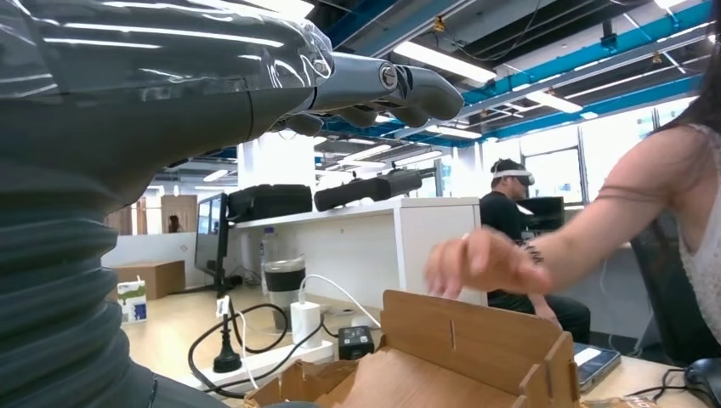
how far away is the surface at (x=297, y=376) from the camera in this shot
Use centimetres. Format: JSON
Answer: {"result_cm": 34.8}
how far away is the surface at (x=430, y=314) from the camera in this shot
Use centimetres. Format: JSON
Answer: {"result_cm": 33.9}
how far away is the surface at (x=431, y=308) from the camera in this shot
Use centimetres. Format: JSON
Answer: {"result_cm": 33.7}
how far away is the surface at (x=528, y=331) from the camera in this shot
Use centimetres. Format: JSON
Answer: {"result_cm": 26.0}
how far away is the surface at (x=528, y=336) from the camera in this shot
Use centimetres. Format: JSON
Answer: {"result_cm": 26.0}
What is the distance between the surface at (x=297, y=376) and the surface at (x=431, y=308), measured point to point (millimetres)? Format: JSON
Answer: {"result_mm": 143}
